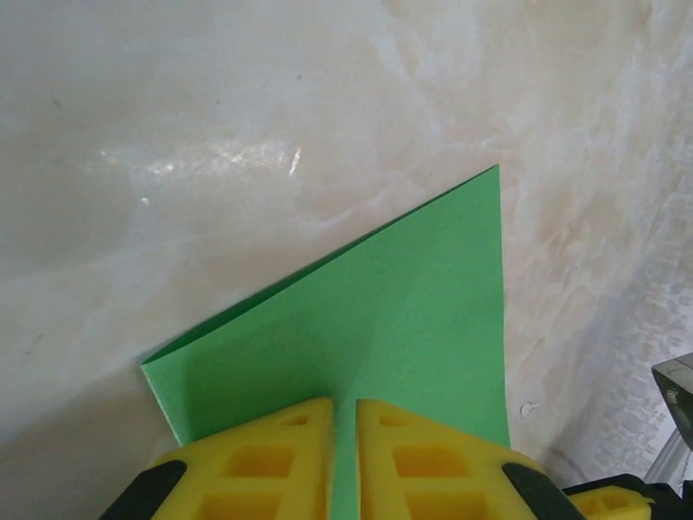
In the gripper frame, the green sheet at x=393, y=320's up/down displacement from the approach line is 0.016 m up.
Looking down the gripper's axis, the fingertips are behind the green sheet by 0.015 m.
To line the gripper up with the green sheet, it needs to move 0.012 m right.
